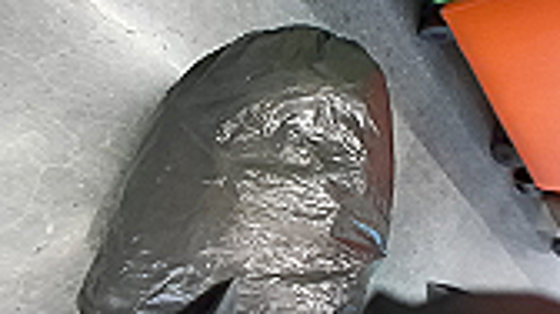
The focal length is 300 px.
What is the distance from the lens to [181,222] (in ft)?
0.732

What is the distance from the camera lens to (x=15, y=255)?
31.7cm

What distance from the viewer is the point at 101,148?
35.2cm

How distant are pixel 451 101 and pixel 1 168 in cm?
83.4

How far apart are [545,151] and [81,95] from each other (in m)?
0.861

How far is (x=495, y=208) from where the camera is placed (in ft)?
2.930

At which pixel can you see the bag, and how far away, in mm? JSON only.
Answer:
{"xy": [275, 168], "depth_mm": 237}

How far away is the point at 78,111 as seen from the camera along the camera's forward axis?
0.338 metres

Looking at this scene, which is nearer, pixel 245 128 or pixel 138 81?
pixel 245 128

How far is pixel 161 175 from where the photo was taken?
24.3 cm

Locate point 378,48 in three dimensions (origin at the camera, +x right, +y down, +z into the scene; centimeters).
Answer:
(19.1, -21.1, 58.6)

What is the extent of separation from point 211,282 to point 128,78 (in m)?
0.271

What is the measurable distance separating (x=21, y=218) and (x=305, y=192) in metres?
0.305

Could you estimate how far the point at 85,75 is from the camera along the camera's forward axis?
1.113 feet

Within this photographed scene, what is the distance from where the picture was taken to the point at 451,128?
2.441 ft

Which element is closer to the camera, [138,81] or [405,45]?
[138,81]

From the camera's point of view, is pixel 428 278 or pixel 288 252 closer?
pixel 288 252

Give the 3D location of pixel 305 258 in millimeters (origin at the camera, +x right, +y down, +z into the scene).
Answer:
(19, 77, 228)
